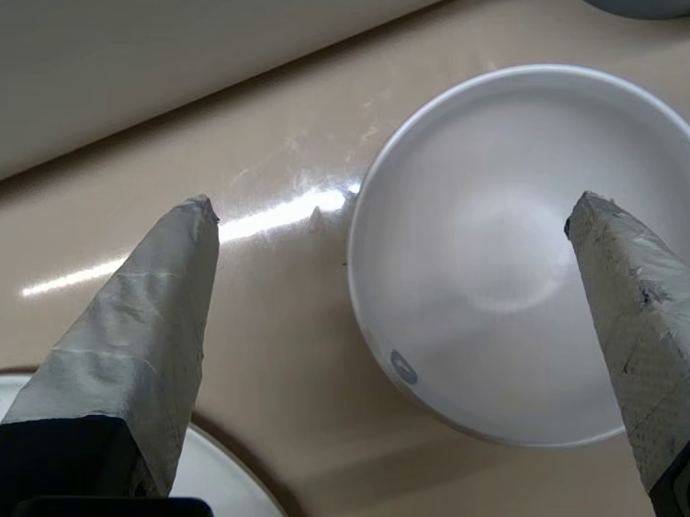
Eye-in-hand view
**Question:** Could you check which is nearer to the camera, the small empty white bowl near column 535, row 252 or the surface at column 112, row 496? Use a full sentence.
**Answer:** The small empty white bowl near column 535, row 252 and the surface at column 112, row 496 differ in depth, and the closer of them is the surface at column 112, row 496.

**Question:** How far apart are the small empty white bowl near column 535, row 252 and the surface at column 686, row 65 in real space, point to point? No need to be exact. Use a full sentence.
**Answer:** Measured point to point, the small empty white bowl near column 535, row 252 and the surface at column 686, row 65 are 9 cm apart.

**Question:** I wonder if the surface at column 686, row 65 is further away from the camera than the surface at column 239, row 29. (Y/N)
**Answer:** Y.

